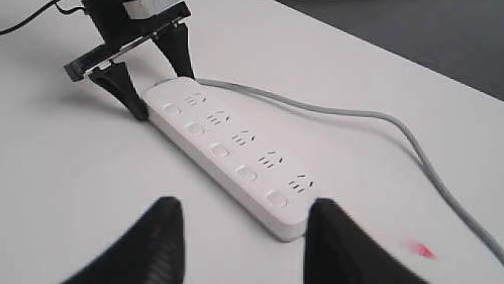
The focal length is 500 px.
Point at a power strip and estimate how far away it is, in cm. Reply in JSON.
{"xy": [275, 188], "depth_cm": 46.6}
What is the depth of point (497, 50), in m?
0.885
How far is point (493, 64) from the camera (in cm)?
90.1
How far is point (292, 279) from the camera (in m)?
0.425
